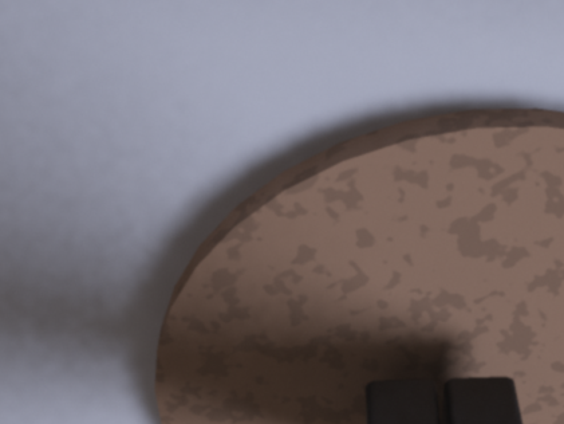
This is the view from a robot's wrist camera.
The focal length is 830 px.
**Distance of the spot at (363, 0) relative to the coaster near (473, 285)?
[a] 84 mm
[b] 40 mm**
b

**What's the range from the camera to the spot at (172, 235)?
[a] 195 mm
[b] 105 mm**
b

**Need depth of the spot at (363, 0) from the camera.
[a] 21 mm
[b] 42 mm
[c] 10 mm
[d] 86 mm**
d

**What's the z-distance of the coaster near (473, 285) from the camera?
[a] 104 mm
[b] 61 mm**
a

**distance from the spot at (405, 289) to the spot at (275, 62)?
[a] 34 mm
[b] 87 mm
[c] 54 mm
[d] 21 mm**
a

